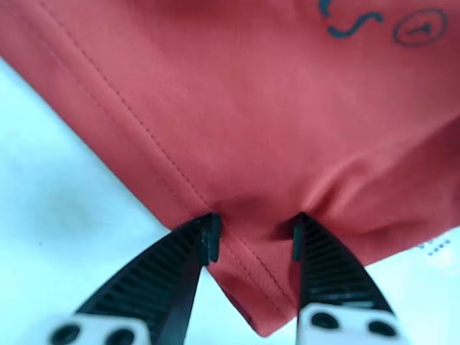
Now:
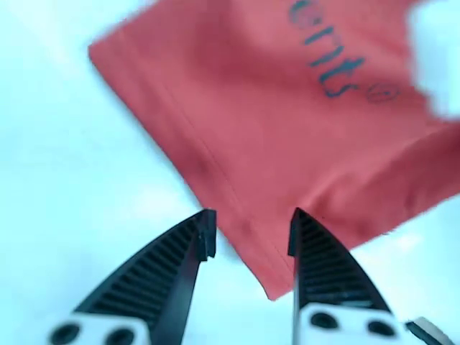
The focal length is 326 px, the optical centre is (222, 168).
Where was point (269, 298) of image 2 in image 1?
[260, 335]
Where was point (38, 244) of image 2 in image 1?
out of view
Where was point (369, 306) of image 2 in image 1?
on the gripper
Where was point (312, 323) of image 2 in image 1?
on the gripper
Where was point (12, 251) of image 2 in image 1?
out of view
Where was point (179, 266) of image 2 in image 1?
on the gripper
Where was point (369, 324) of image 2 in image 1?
on the gripper
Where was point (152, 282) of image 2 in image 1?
on the gripper
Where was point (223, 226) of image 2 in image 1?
hidden
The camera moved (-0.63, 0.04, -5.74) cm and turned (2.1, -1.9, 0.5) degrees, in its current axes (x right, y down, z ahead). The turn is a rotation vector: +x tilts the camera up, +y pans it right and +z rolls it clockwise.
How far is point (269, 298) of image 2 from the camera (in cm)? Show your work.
Match in image 1: (260, 335)
Lens distortion: small
Corrected for the turn = (260, 335) rotated by (-2.1, 1.9, -0.5) degrees = (273, 351)
Parallax in y = 351 - 298 = 53 px
Pixels from centre = 351 - 168 = 183 px
Depth = (focal length × move down - pixels from centre × move ahead) / parallax = (326 × 0.04 - 183 × (-5.74)) / 53 = (13.04 - (-1050.42)) / 53 = 1063.46 / 53 = 20.1 cm
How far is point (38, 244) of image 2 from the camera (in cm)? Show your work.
Match in image 1: out of view, so can't triangulate
Depth by eye ≈ 17.8 cm
